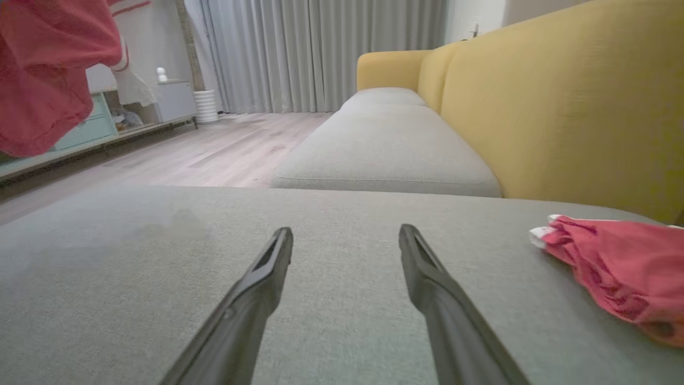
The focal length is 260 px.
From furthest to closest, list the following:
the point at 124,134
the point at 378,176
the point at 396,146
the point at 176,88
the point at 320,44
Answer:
the point at 320,44
the point at 176,88
the point at 124,134
the point at 396,146
the point at 378,176

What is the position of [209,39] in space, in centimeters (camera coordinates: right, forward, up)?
(-177.9, 345.7, 233.7)

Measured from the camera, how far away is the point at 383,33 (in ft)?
10.34

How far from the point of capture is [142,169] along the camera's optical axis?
1.79 m

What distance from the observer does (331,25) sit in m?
3.19

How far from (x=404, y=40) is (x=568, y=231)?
3.66 metres

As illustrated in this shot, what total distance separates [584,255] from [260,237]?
12.26 inches

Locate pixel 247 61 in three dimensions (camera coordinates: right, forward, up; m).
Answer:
(-1.292, 3.530, 2.073)

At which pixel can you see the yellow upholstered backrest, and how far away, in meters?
[561, 106], 0.451 meters

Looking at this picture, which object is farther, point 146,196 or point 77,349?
point 146,196

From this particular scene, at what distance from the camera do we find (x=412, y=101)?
161.8 cm

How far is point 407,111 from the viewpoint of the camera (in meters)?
1.21

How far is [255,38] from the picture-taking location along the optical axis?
338.6 cm

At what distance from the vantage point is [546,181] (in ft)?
1.65

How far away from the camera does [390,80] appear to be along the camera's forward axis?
2.59 metres

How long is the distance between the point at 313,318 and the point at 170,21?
3.89 m

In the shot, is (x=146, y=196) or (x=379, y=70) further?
(x=379, y=70)

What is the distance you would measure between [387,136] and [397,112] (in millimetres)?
479
